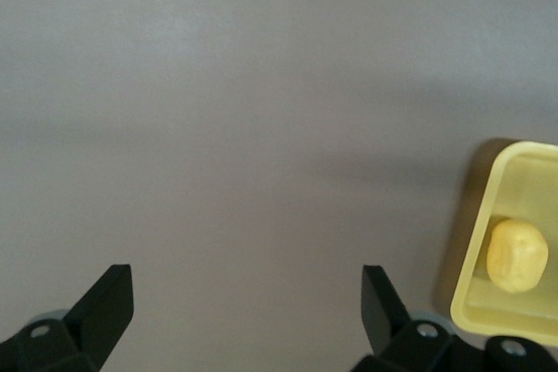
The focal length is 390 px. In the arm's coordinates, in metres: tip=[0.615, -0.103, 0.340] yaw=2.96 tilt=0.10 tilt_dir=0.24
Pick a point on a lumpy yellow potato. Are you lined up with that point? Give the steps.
Lumpy yellow potato: pixel (518, 249)
Where the gripper would land: (288, 158)
Gap right in the image ≈ 0.271 m
Gap up in the image ≈ -0.108 m
Image right, in the arm's axes = (cos(yaw), sin(yaw)) = (cos(2.96), sin(2.96)) = (-0.984, 0.181)
Image up, in the arm's axes = (-sin(yaw), cos(yaw)) = (-0.181, -0.984)
Move = gap right × image right + gap up × image up = 0.271 × (-0.984, 0.181) + (-0.108) × (-0.181, -0.984) = (-0.247, 0.155) m
Target = tip + move = (0.615, -0.103) + (-0.247, 0.155) = (0.368, 0.052) m
Distance to move = √((-0.247)² + 0.155²) = 0.292 m
Lined up (within 0.02 m)? 0.292 ≥ 0.02, so no
